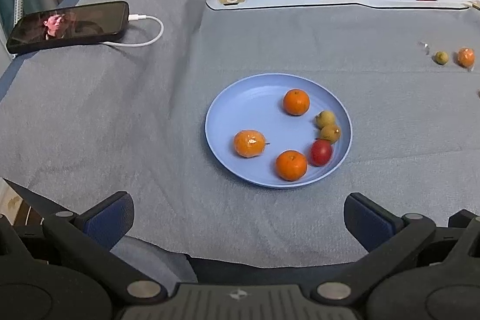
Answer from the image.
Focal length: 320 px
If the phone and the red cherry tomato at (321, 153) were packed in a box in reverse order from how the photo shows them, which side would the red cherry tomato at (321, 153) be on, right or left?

left

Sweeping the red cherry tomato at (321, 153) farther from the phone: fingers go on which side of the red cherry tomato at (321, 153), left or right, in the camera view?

left

